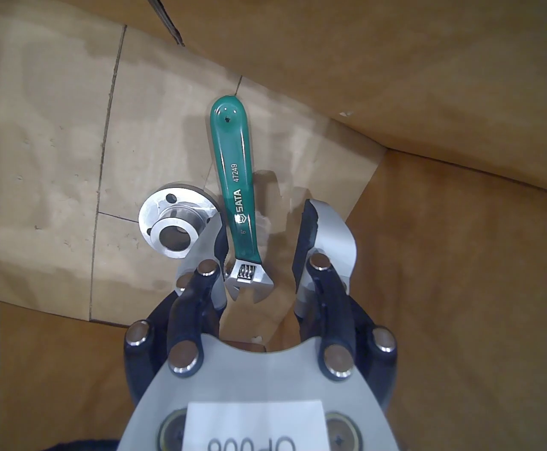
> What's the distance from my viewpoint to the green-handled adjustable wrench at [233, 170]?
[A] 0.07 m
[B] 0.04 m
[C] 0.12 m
[C] 0.12 m
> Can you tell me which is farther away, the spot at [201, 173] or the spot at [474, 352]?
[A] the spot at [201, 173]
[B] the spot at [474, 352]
[A] the spot at [201, 173]
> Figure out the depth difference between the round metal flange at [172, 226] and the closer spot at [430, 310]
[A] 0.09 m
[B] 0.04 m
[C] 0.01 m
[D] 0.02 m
[B] 0.04 m
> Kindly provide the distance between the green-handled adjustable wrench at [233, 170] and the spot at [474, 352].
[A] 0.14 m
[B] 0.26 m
[A] 0.14 m
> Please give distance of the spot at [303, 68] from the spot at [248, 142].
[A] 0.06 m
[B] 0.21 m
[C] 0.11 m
[A] 0.06 m
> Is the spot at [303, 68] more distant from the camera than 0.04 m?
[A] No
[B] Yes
[B] Yes
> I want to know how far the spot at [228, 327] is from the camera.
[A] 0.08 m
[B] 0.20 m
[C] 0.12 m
[B] 0.20 m
